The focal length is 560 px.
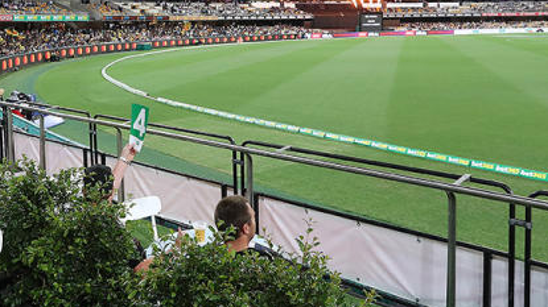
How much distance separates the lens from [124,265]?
3.51m

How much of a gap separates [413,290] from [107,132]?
9.64 meters

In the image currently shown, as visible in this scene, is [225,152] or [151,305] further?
[225,152]

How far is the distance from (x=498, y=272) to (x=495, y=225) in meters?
3.15

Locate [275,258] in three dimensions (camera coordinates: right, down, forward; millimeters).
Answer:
(-15, 480, 2688)

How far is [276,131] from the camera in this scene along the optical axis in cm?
1341

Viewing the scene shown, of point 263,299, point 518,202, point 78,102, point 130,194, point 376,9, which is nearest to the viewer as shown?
point 263,299

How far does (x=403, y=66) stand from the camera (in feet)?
88.9

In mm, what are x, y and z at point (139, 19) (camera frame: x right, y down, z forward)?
(-14454, -14412, 57280)

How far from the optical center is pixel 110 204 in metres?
3.56

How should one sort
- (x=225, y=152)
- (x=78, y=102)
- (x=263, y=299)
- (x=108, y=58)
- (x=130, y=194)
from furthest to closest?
1. (x=108, y=58)
2. (x=78, y=102)
3. (x=225, y=152)
4. (x=130, y=194)
5. (x=263, y=299)

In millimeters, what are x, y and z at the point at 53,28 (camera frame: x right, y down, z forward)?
(-21103, -11971, 49866)

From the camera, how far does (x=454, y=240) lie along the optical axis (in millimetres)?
4457

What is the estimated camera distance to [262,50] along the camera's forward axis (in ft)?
129

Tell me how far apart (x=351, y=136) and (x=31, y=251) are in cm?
979

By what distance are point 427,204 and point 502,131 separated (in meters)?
5.69

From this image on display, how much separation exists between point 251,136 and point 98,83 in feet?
41.8

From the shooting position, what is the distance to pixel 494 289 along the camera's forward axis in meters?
4.63

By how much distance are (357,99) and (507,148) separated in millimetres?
6648

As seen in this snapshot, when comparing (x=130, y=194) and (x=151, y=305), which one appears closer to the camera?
(x=151, y=305)

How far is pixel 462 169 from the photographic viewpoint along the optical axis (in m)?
10.2

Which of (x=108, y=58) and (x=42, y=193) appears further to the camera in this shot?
(x=108, y=58)

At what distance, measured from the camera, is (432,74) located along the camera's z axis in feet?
77.6
